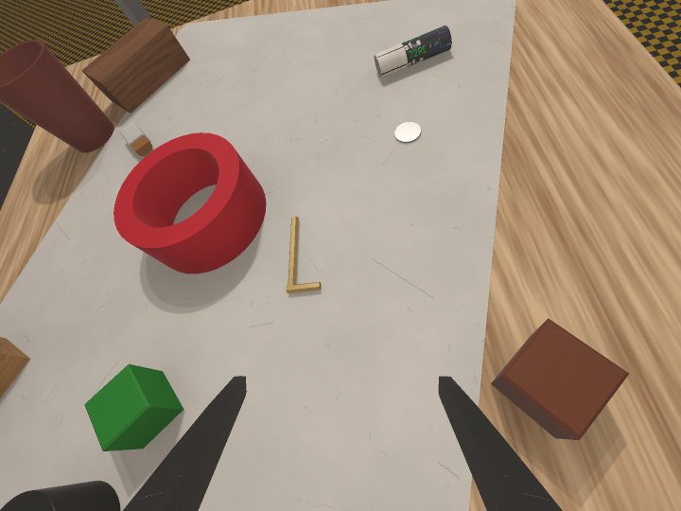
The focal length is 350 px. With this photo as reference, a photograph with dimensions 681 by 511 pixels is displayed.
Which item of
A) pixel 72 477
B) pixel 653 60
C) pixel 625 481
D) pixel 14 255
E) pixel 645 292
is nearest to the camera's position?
pixel 625 481

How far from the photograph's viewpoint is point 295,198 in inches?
11.83

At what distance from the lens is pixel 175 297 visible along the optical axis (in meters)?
0.28

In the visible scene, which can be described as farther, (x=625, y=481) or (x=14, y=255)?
(x=14, y=255)

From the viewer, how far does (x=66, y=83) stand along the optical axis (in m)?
0.35

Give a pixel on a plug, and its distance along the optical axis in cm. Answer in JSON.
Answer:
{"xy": [136, 139], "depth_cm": 37.3}

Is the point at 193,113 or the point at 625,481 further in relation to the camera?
the point at 193,113

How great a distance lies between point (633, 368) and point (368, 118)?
0.27m

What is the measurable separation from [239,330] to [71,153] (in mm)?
345

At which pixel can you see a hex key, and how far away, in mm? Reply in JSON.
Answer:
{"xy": [293, 263], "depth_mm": 265}

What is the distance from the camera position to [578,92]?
11.00 inches

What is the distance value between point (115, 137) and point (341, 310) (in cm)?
35.7

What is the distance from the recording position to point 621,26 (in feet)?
0.98

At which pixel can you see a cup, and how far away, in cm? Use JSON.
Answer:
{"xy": [51, 96], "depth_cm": 34.4}

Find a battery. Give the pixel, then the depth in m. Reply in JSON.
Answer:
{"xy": [413, 51], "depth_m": 0.322}

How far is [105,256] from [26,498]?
7.59 inches

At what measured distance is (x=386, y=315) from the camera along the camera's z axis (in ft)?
0.77

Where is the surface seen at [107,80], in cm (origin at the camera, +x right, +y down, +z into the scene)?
(-26.1, -19.5, 38.8)

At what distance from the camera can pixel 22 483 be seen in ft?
0.81

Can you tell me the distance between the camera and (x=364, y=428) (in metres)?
0.21

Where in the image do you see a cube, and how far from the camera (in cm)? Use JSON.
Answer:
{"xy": [132, 409], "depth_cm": 21.2}

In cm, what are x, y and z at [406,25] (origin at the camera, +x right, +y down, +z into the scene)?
(7.0, -24.4, 36.8)

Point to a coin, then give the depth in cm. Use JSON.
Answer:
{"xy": [408, 132], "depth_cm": 29.9}
